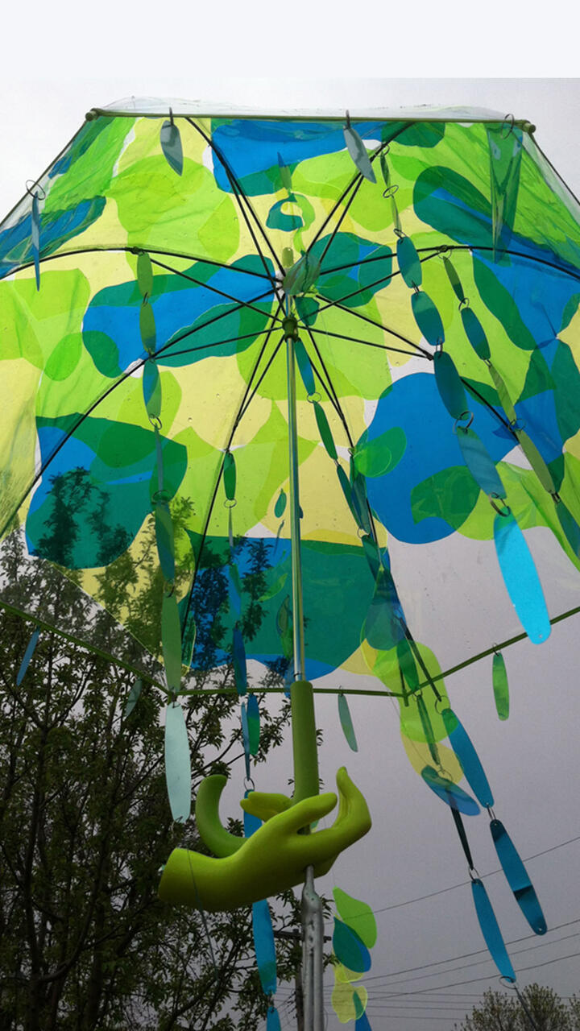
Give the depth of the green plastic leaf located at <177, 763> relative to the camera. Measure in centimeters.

96.3 centimeters

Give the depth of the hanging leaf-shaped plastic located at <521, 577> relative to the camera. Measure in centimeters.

96.2 centimeters

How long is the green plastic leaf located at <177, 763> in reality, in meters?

0.107 meters

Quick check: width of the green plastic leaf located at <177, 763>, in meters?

0.022 meters

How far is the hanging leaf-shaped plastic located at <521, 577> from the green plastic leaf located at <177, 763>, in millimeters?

348 millimeters

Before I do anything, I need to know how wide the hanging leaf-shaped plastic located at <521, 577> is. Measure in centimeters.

3.0 centimeters

